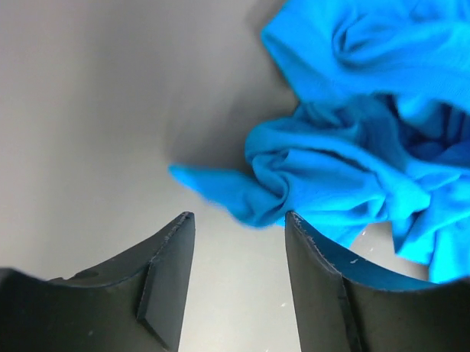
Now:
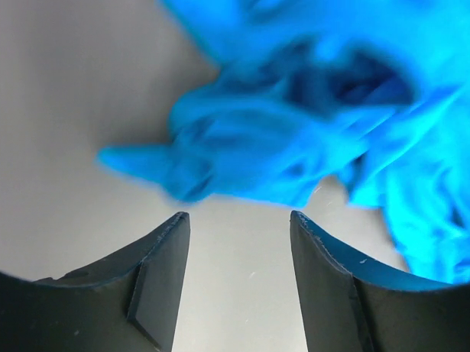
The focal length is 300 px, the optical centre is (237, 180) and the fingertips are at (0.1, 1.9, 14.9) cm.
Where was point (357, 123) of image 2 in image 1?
[425, 177]
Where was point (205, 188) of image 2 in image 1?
[272, 216]
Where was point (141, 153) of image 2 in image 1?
[213, 176]
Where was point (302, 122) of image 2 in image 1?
[372, 167]
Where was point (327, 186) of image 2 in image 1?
[373, 234]
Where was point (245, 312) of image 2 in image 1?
[267, 342]
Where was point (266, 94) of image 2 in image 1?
[340, 136]
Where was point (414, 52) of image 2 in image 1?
out of view
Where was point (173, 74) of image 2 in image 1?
[255, 103]
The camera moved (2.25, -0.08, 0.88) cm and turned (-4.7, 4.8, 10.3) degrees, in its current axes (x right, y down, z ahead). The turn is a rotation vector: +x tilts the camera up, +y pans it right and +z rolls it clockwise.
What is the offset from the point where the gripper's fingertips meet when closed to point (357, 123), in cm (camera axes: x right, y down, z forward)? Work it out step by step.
Match in image 1: (425, 177)
Lens distortion: small
With the camera's turn undone = (425, 177) rotated by (4.7, -4.8, -10.3) degrees = (388, 123)
Shift in x = 388 − 357 = 31 px
Pixels from centre = 388 − 237 = 151 px
Depth = (focal length × move right − pixels from centre × move ahead) / shift = (300 × 2.25 − 151 × 0.88) / 31 = (675 − 132.88) / 31 = 542.12 / 31 = 17.5 cm
Right of the camera = (x − centre x) × depth / focal length = (357 − 237) × 17.5 / 300 = 7.0 cm
Down from the camera = (y − centre y) × depth / focal length = (123 − 180) × 17.5 / 300 = -3.3 cm
Offset = (right, down, depth) − fingertips = (7.0, -3.3, 17.5) − (0.1, 1.9, 14.9) = (6.9, -5.2, 2.6) cm
If I closed now, would that point be between the fingertips? no
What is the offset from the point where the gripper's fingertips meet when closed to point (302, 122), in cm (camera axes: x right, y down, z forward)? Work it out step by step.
Match in image 1: (372, 167)
Lens distortion: small
With the camera's turn undone = (372, 167) rotated by (4.7, -4.8, -10.3) degrees = (338, 122)
Shift in x = 338 − 302 = 36 px
Pixels from centre = 338 − 237 = 101 px
Depth = (focal length × move right − pixels from centre × move ahead) / shift = (300 × 2.25 − 101 × 0.88) / 36 = (675 − 88.88) / 36 = 586.12 / 36 = 16.3 cm
Right of the camera = (x − centre x) × depth / focal length = (302 − 237) × 16.3 / 300 = 3.5 cm
Down from the camera = (y − centre y) × depth / focal length = (122 − 180) × 16.3 / 300 = -3.2 cm
Offset = (right, down, depth) − fingertips = (3.5, -3.2, 16.3) − (0.1, 1.9, 14.9) = (3.4, -5.1, 1.4) cm
If I closed now, would that point be between the fingertips? no
